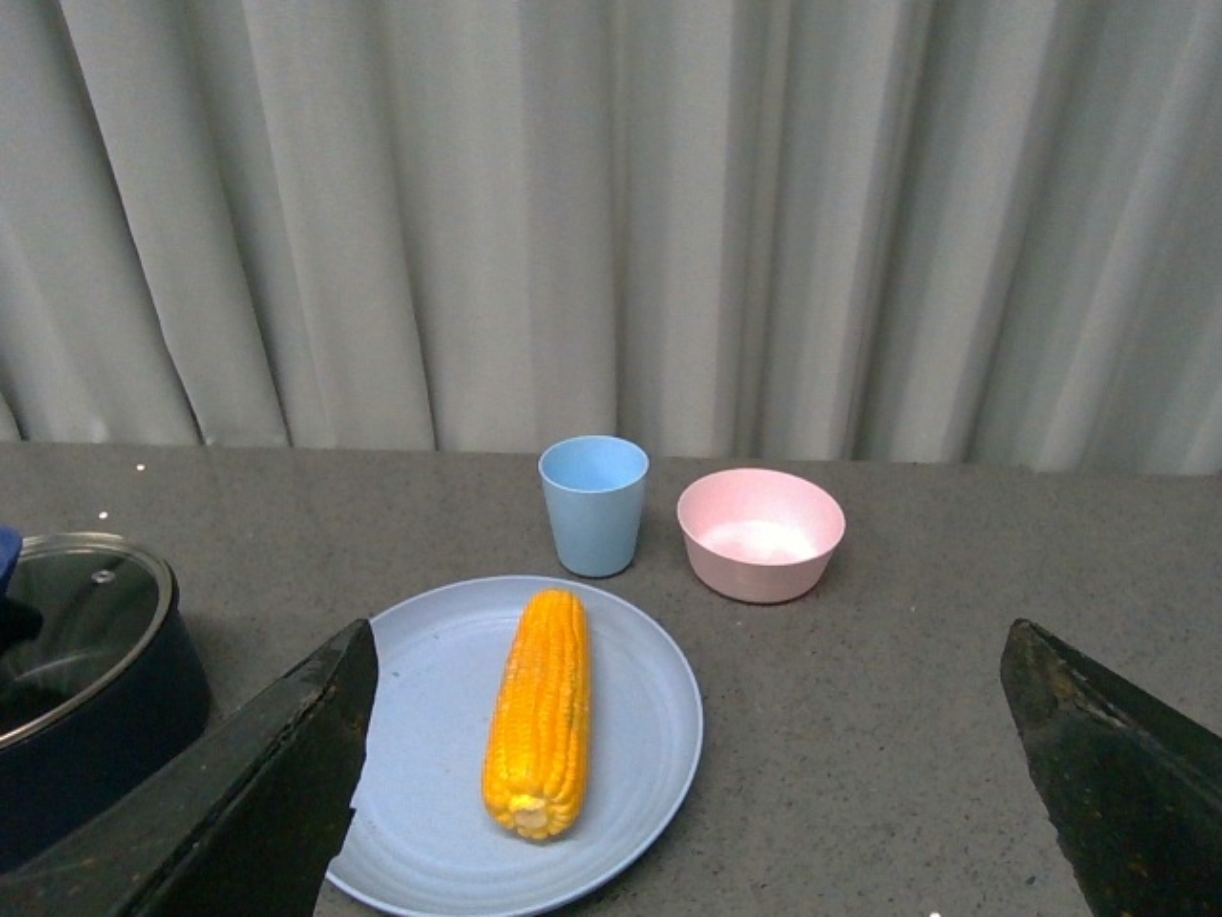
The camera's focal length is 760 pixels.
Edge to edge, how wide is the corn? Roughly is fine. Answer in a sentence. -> It measures about 2 inches.
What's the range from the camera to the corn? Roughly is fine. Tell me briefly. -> Somewhere near 15 inches.
